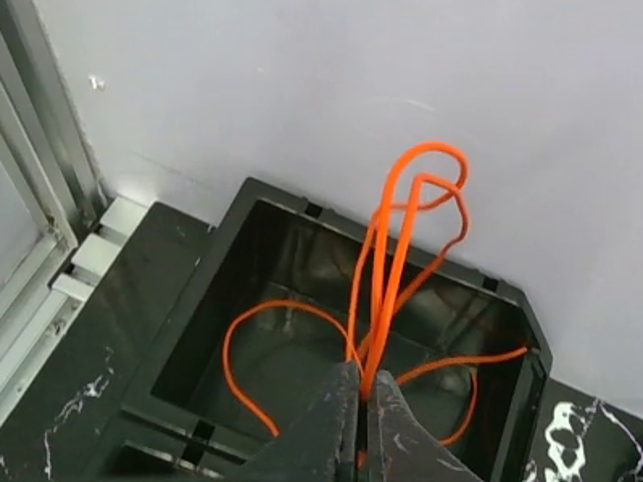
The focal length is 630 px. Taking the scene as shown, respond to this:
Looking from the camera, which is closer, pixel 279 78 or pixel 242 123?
pixel 279 78

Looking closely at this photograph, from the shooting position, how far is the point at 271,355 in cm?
33.5

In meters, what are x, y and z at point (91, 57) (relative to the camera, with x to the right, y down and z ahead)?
(-0.100, -0.079, 0.291)

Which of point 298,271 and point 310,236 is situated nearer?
point 310,236

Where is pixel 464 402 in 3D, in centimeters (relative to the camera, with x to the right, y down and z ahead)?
(7.9, 8.8, 33.4)

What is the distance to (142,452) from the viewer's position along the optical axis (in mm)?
235

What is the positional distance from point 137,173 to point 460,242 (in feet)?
0.60

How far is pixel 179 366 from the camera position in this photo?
0.888 ft

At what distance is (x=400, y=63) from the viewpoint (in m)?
0.22

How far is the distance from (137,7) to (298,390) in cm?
19.1

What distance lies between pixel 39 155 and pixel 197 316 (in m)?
0.13

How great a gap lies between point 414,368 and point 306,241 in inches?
3.81

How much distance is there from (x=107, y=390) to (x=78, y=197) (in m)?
0.12

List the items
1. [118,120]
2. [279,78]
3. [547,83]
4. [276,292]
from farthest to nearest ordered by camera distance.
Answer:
[276,292], [118,120], [279,78], [547,83]

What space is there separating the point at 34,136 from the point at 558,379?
12.08 inches

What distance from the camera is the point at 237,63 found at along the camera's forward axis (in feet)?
0.83

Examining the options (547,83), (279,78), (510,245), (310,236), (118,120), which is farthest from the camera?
(118,120)

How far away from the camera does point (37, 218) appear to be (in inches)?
14.83

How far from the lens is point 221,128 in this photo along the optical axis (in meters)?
0.29

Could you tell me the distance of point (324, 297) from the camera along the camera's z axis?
34.6 centimetres

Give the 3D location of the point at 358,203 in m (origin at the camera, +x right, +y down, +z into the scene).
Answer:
(0.018, -0.017, 0.295)

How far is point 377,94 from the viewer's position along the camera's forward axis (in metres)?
0.24

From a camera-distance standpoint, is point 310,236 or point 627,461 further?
point 627,461
